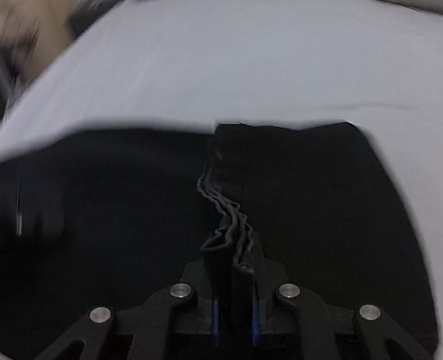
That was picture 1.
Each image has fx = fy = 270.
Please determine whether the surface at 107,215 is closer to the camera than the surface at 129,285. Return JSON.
{"value": false}
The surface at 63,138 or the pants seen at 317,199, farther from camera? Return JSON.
{"value": "surface at 63,138"}
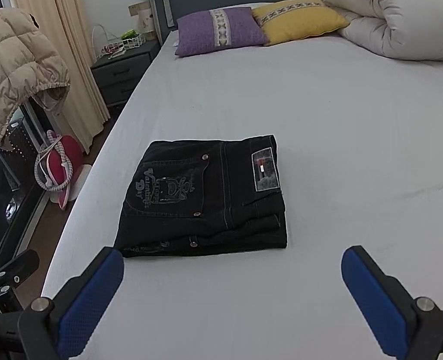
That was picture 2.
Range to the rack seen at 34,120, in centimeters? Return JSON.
{"value_cm": 107.9}
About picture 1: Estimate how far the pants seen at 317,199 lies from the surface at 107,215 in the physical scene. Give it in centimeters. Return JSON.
{"value_cm": 16.9}
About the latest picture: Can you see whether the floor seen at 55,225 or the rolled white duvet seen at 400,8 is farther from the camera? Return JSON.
{"value": "floor"}
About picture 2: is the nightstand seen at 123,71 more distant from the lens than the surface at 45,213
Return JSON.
{"value": true}
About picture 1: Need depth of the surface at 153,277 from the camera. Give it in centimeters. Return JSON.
{"value_cm": 17.0}
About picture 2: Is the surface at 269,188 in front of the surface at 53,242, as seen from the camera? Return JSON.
{"value": true}
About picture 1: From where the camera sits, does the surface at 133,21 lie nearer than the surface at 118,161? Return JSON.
{"value": false}
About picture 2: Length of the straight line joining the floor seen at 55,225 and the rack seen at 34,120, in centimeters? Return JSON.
{"value_cm": 55.7}
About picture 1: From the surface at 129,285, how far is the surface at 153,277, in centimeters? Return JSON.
{"value_cm": 2.0}
